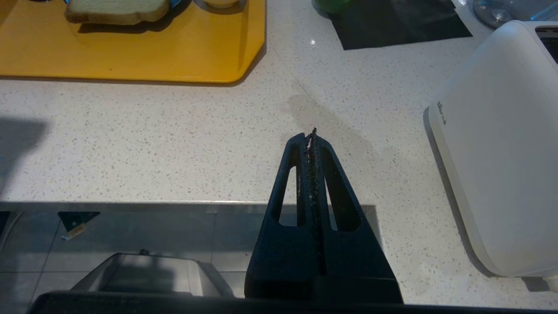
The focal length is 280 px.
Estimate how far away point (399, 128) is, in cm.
39.5
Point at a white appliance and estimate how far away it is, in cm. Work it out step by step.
Pixel: (493, 111)
Opposite edges: (493, 33), (493, 272)
Span in the image = 272 - 33 = 239 px
Real span ≈ 24.2 cm
Distance = focal length * real span / span in the image = 280 * 24.2 / 239 = 28.4 cm
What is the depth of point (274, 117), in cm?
38.7
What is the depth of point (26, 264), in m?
1.04
